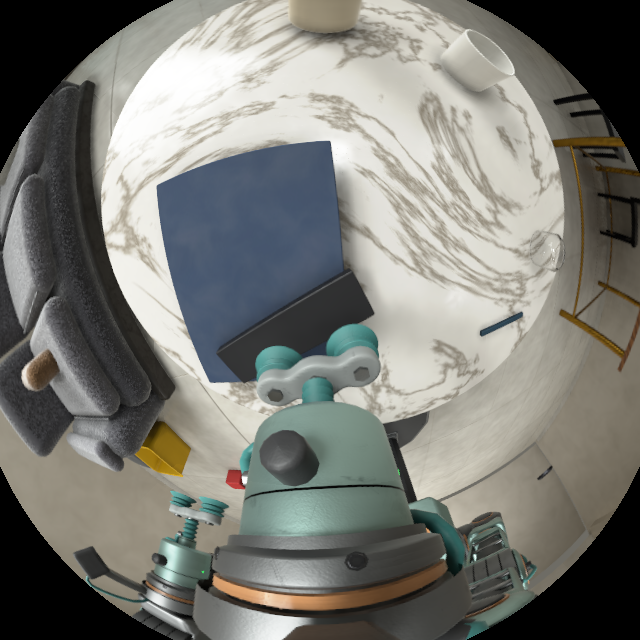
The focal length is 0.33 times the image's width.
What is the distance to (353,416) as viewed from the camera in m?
0.060

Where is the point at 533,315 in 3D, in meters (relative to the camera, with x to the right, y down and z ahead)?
(0.507, -0.011, 0.321)

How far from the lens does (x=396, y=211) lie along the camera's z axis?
239 mm

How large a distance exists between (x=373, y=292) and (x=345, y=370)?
20.0 centimetres

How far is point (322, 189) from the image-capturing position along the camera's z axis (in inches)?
7.74

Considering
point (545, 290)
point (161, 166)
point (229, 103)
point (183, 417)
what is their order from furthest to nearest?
point (183, 417)
point (545, 290)
point (161, 166)
point (229, 103)

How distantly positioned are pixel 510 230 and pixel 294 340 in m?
0.412

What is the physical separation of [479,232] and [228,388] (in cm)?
50.2

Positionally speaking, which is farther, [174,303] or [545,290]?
[545,290]

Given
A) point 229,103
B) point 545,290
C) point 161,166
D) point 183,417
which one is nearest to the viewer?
point 229,103

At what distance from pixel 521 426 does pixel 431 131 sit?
10.738 ft

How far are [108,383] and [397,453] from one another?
1.249m

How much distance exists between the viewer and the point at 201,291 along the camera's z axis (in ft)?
0.772

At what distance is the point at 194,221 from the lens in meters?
0.199

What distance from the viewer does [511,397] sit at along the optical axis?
4.026ft

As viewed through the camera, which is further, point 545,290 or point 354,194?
point 545,290

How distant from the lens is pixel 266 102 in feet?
0.542

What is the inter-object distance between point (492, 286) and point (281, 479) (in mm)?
415

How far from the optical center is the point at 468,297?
0.295 meters

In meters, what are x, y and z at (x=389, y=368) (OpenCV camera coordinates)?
(0.119, 0.083, 0.342)

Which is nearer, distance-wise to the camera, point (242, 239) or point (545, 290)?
point (242, 239)

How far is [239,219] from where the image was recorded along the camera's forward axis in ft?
0.670

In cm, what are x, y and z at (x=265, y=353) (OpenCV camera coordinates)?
(-3.4, 2.1, 12.6)
